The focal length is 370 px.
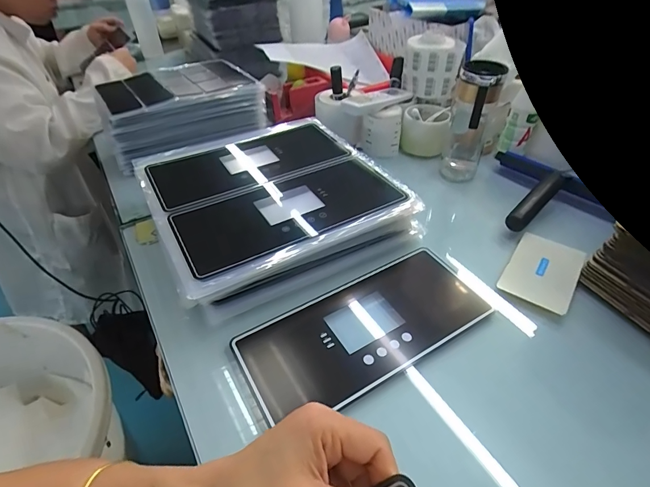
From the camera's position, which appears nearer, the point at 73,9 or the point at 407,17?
the point at 407,17

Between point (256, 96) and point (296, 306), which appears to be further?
point (256, 96)

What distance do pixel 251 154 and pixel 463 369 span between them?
0.501 metres

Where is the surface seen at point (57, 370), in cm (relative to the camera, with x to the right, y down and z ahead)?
(-56.7, 26.9, 79.2)

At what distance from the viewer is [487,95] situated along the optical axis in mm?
548

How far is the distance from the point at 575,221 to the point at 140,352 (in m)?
0.796

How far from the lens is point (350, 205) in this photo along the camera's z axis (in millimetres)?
589

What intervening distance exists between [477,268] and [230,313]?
54.4 centimetres

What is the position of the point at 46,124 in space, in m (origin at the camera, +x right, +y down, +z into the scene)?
(-0.538, -0.231, 0.725)

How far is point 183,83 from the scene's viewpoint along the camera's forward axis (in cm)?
71.9

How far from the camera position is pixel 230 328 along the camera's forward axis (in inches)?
16.86

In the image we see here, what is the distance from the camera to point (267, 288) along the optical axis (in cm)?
45.0

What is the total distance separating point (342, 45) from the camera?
945mm

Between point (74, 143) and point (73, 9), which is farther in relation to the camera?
point (73, 9)

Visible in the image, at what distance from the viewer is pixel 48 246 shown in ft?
3.090

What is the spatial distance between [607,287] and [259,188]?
18.07 inches

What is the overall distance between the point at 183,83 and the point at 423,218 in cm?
53.8

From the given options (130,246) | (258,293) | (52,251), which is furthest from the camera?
(52,251)

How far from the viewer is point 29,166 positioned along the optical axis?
792mm

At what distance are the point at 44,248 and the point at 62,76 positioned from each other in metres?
0.569

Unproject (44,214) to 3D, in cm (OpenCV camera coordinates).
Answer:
(-67.2, -6.9, 89.5)

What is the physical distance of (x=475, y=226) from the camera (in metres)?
0.746

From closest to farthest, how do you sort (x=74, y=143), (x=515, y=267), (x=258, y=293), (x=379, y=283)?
(x=258, y=293) → (x=515, y=267) → (x=74, y=143) → (x=379, y=283)
